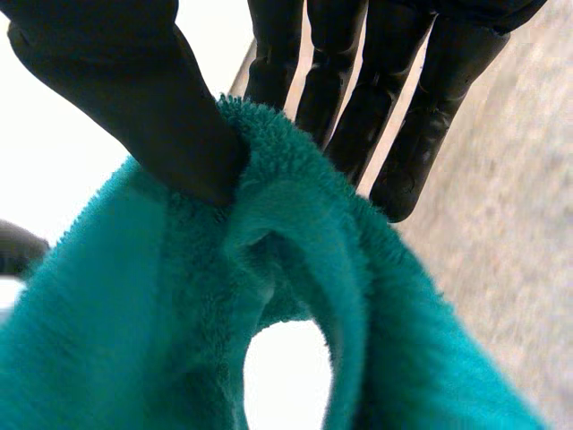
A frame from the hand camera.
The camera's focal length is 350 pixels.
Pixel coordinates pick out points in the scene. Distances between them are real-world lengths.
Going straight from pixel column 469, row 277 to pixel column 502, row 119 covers 27.6 cm.
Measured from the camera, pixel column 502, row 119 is 59.8 cm away.
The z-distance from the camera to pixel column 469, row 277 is 59.9 cm.
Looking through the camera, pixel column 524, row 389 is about 54.1 cm away.
